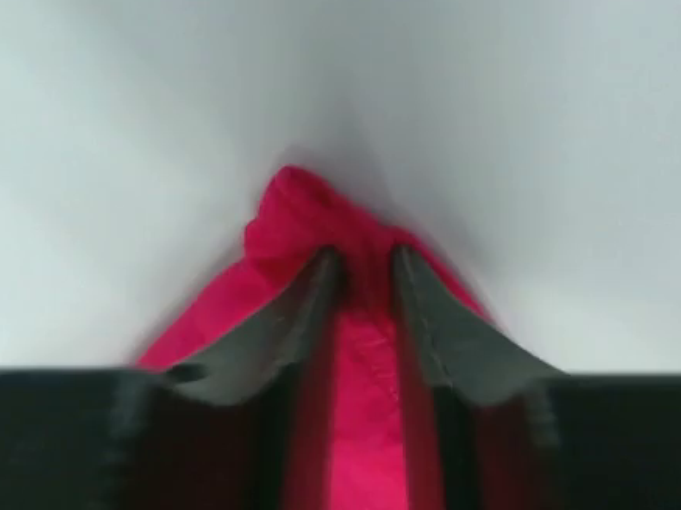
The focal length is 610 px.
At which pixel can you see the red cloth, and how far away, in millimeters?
[297,206], 138 millimeters

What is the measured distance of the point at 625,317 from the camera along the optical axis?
0.471ft

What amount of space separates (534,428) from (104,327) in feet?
0.580

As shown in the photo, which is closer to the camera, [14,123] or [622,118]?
[622,118]

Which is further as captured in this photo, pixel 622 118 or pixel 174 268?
pixel 174 268

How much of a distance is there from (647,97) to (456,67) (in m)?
0.037

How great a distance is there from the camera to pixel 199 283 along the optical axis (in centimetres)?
16.9

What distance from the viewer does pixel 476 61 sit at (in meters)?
0.115

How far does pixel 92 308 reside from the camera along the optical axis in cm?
18.8

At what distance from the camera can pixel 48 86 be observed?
0.142 metres

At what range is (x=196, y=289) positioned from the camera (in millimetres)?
171

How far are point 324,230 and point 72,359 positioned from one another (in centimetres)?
11.1

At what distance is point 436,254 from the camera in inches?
5.71

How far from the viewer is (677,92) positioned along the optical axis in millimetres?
109

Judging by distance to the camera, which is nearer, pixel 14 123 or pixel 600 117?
pixel 600 117

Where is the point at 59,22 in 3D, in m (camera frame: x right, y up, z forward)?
(-0.061, 0.051, 0.131)

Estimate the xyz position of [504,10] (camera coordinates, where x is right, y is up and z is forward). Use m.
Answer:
(0.030, 0.045, 0.108)
